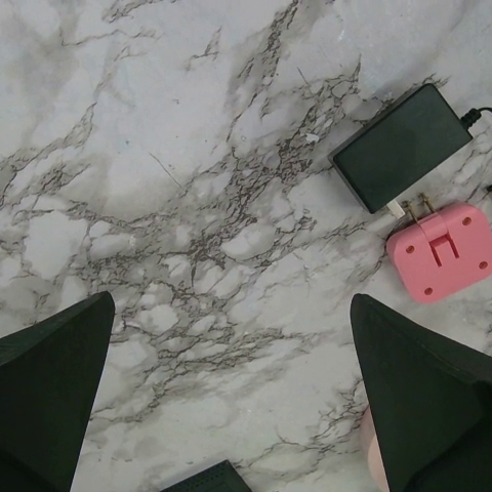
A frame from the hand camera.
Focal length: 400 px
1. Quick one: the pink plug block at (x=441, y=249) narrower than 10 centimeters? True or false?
True.
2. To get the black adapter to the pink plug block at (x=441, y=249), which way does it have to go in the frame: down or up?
down
